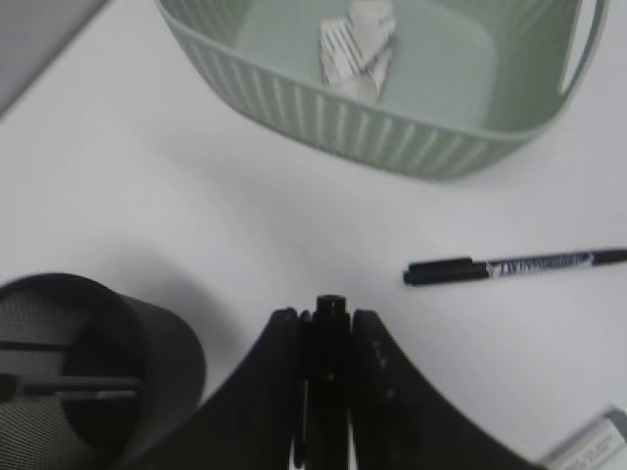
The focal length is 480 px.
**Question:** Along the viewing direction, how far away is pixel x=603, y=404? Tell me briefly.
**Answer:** Measured from the camera, pixel x=603, y=404 is 27.8 centimeters away.

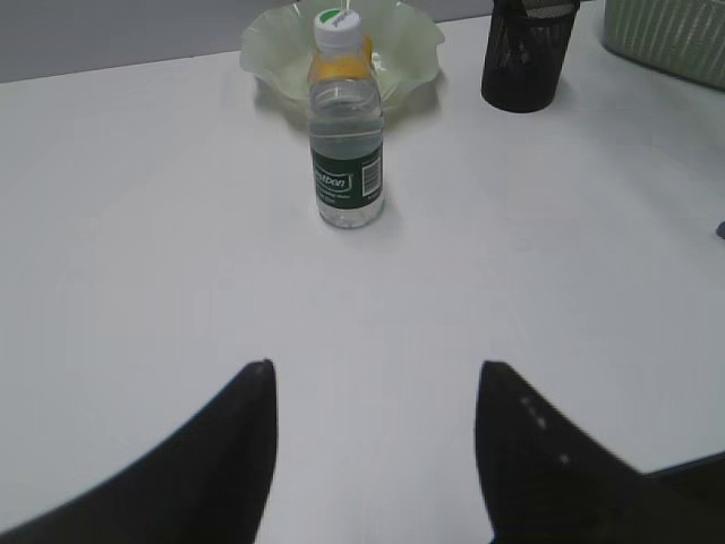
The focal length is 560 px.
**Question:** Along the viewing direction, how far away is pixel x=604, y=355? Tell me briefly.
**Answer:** Measured from the camera, pixel x=604, y=355 is 39.4 centimeters away.

